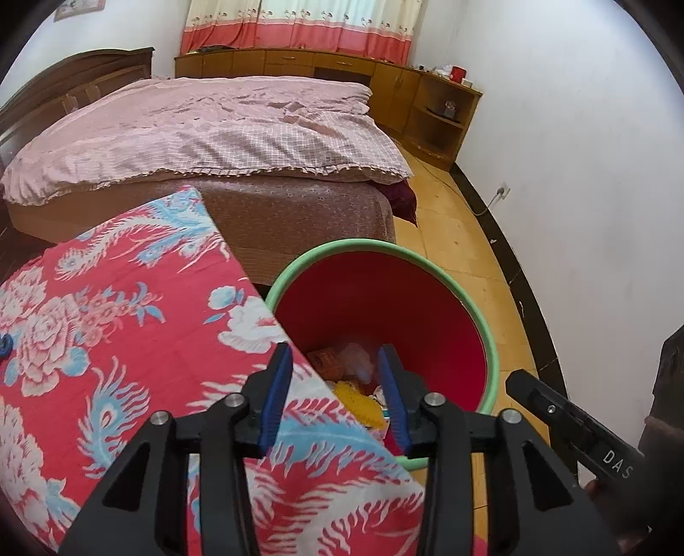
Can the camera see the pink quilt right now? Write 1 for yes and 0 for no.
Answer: 1
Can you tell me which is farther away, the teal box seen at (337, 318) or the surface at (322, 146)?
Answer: not in frame
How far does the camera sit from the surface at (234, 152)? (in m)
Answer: 0.533 meters
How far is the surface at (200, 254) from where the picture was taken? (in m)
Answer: 0.231 meters
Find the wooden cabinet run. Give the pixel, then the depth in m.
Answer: (385, 81), 2.002 meters
